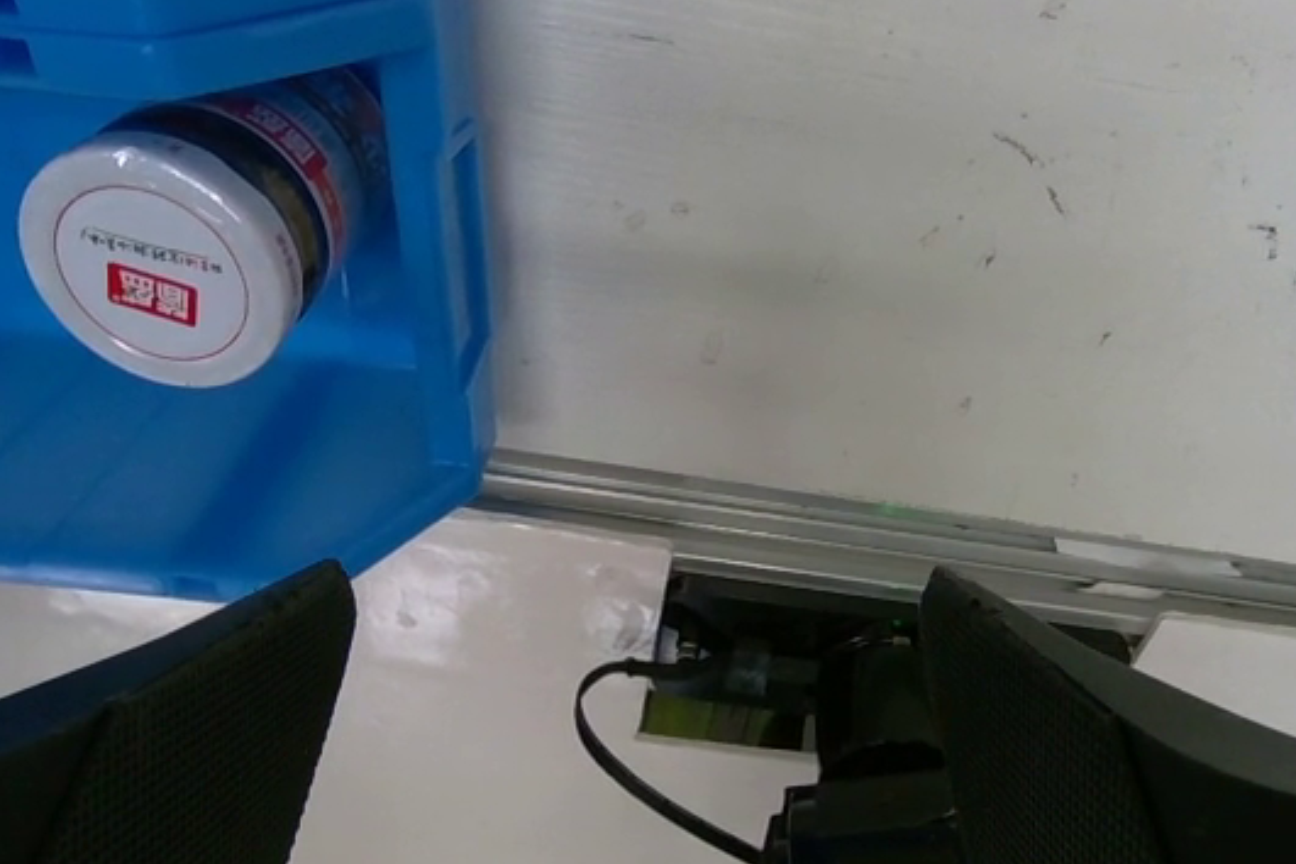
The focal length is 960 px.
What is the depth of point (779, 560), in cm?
39.6
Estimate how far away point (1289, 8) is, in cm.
25.6
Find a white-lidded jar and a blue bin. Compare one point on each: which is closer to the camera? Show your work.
White-lidded jar: pixel (189, 233), depth ≈ 20.8 cm
Blue bin: pixel (57, 6), depth ≈ 17.2 cm
Comparison: 17.2 < 20.8
Closer to the camera: blue bin
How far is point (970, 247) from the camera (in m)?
0.305
